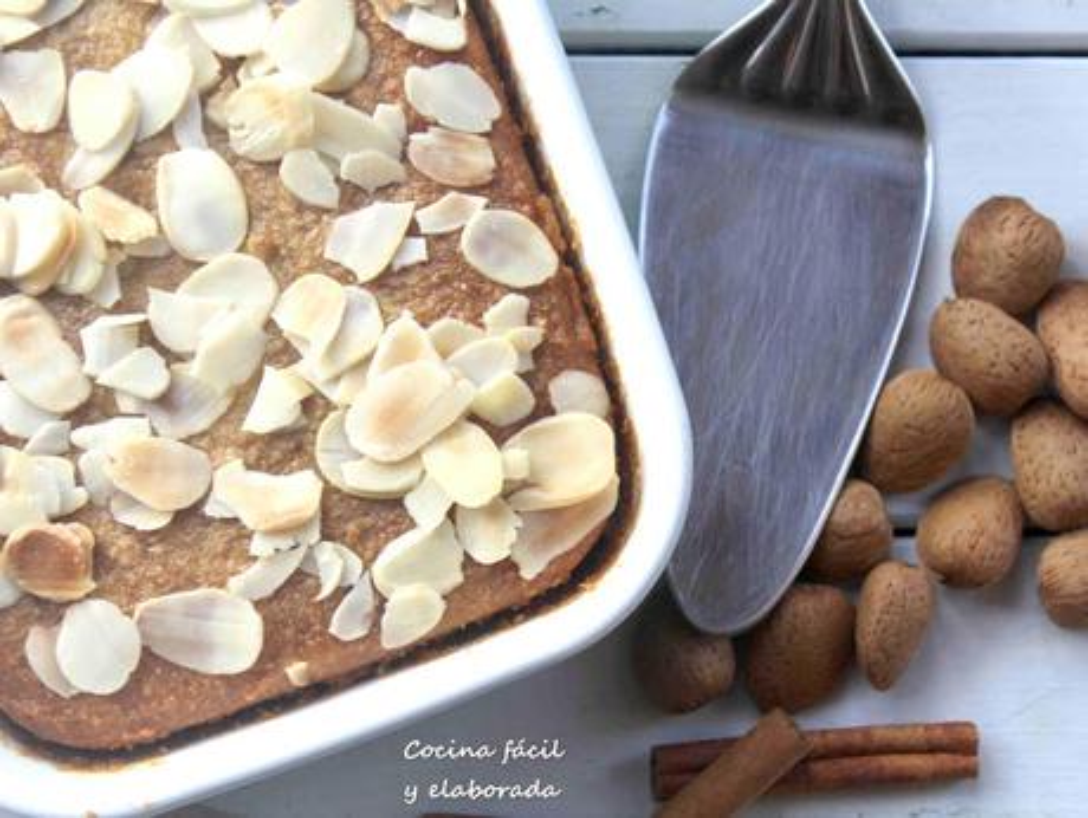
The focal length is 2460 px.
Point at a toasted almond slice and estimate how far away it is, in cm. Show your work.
Location: (202, 630)
Endpoints: (136, 618), (263, 641)
Apparent size = sqrt((263 - 136)**2 + (641 - 618)**2) = 129 px
True size ~ 2.3 cm
Depth = focal length * true size / apparent size = 2460 * 2.3 / 129 = 43.9 cm
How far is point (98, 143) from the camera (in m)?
0.43
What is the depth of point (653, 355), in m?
0.44
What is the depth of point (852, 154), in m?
0.51
